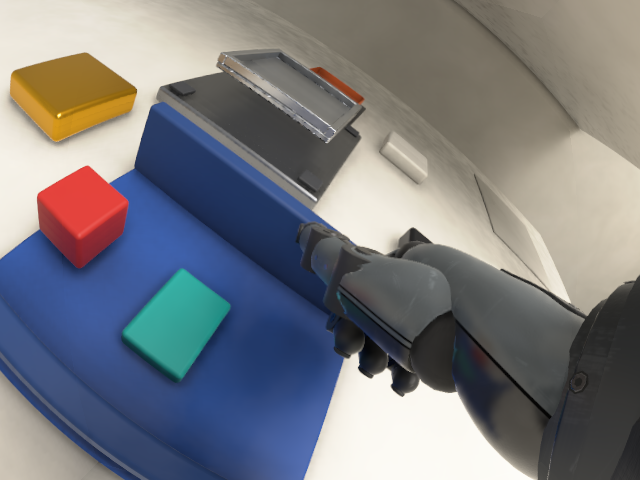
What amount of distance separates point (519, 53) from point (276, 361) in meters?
1.374

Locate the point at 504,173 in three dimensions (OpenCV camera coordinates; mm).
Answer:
(845, -305, 1321)

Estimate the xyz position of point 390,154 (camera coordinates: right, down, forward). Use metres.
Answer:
(0.128, -0.156, 0.575)

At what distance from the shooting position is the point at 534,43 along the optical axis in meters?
0.722

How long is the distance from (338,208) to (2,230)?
0.328 m

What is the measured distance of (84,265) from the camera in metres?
0.147

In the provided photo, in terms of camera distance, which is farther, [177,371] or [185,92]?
[185,92]

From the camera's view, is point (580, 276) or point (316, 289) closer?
point (316, 289)

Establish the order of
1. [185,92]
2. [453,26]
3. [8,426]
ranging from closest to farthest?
[8,426] < [185,92] < [453,26]

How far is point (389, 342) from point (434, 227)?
1.492 feet

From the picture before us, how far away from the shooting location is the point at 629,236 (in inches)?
47.87

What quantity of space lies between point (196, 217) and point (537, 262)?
96.3 cm

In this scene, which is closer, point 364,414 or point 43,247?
point 43,247

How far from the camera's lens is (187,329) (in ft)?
0.541

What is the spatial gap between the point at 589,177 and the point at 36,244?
1.802m

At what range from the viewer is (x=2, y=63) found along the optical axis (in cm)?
20.1

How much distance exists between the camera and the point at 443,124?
1300mm

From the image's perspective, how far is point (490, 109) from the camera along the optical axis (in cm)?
119.7

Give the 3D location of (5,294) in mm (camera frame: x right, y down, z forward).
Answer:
(-170, 30, 118)

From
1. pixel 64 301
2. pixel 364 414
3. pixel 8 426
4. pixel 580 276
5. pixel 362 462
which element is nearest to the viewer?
pixel 8 426

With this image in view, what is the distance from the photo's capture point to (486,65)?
3.621ft

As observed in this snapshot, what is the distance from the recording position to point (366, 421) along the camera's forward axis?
0.703 ft

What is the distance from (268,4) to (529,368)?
63.34 inches
